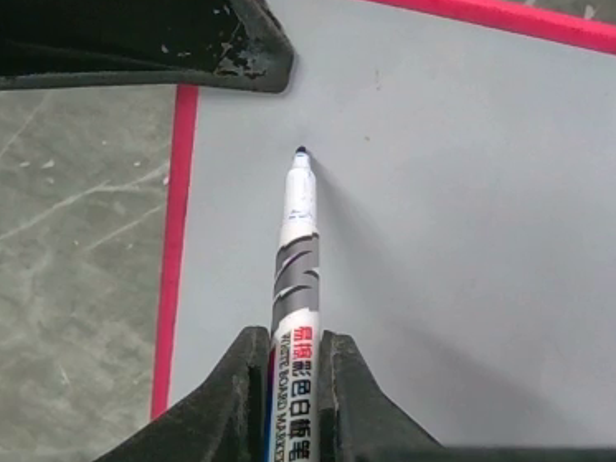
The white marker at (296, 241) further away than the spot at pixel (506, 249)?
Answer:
no
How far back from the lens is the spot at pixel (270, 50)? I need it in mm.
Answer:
176 millimetres
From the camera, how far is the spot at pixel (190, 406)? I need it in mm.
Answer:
103 millimetres
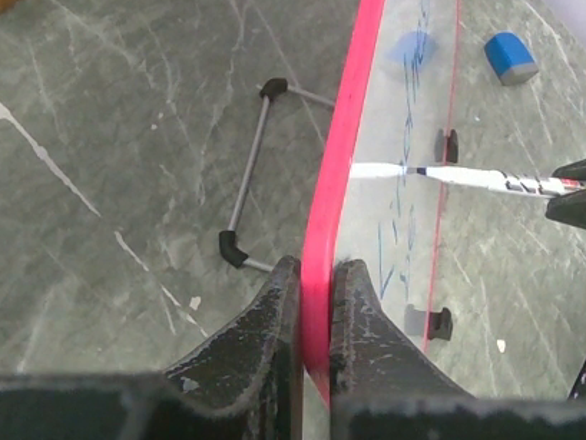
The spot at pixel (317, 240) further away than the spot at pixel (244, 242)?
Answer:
no
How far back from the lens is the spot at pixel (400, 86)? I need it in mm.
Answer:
202 millimetres
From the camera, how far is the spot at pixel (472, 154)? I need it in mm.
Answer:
548 millimetres
